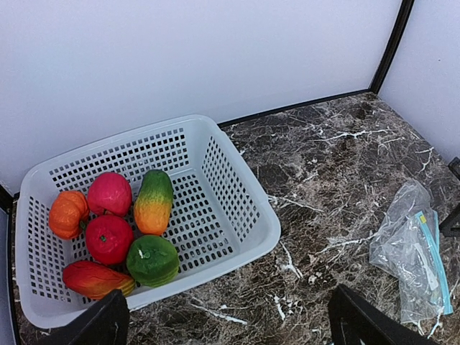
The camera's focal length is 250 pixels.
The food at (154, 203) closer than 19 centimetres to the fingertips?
no
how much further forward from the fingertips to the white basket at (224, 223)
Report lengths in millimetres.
267
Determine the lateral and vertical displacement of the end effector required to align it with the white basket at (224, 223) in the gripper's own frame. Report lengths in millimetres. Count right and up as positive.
-3, -147
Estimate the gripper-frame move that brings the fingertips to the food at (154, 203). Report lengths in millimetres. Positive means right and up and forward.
-107, -97, 244
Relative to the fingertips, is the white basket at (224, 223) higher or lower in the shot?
higher
